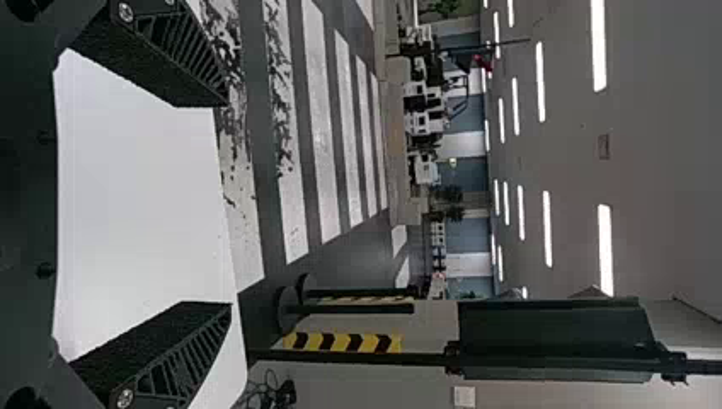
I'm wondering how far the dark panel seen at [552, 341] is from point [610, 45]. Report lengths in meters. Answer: 3.20
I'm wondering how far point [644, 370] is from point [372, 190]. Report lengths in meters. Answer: 4.26
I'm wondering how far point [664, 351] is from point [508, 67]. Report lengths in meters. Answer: 8.56
